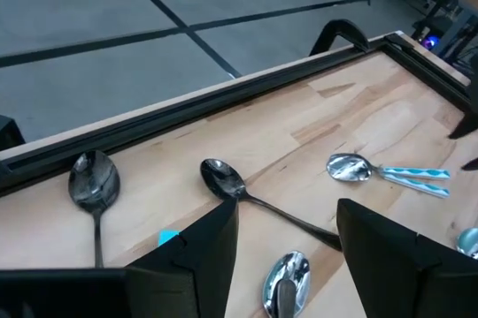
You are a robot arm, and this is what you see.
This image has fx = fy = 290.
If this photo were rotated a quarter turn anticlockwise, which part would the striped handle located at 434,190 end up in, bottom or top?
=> top
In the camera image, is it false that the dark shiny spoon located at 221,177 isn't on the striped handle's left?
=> yes
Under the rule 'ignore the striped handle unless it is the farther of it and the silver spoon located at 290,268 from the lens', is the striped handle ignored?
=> no
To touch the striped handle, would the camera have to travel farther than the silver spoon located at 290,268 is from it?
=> yes
